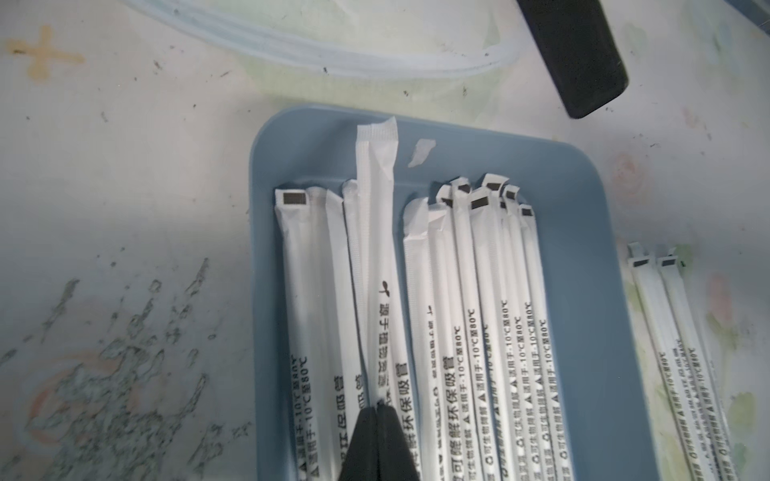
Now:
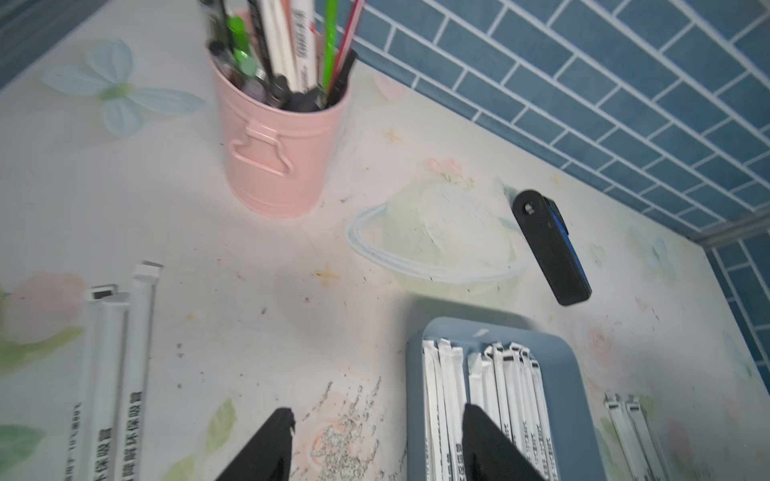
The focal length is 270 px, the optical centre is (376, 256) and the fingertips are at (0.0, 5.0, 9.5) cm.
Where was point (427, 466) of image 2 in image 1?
[301, 399]
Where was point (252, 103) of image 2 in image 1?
out of view
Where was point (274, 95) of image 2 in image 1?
out of view
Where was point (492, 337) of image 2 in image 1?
[449, 165]
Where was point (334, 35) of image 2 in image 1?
out of view
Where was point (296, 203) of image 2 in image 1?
out of view
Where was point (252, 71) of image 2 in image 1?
out of view
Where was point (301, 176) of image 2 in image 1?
out of view
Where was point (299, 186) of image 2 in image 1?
out of view
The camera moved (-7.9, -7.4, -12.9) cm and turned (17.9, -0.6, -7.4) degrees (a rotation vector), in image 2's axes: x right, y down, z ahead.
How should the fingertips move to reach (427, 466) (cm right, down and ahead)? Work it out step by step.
In image 1: (301, 399)
Lens distortion: small
Without the rotation = (301, 399) rotated by (-17.9, 0.6, 7.4) degrees = (257, 517)
Parallax in x = 257 - 427 = -170 px
Pixels from centre = 257 - 376 = -119 px
Depth = (focal length · move right - pixels from centre · move ahead) / parallax = (270 · (-7.9) - (-119) · (-12.9)) / (-170) = (-2133 - 1535.1) / (-170) = -3668.1 / (-170) = 21.6 cm
Right of the camera ≈ 4.1 cm
Down from the camera ≈ 15.7 cm
From the fingertips = (right, down, depth) - fingertips = (4.1, 15.7, 21.6) - (0.0, 5.0, 9.5) = (4.1, 10.7, 12.1) cm
Between the fingers? no
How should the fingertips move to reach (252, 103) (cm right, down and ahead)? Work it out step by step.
In image 1: out of view, so can't triangulate
Depth by eye ≈ 16.2 cm
Right of the camera ≈ -7.5 cm
Down from the camera ≈ -8.6 cm
From the fingertips = (right, down, depth) - fingertips = (-7.5, -8.6, 16.2) - (0.0, 5.0, 9.5) = (-7.5, -13.6, 6.7) cm
Between the fingers? no
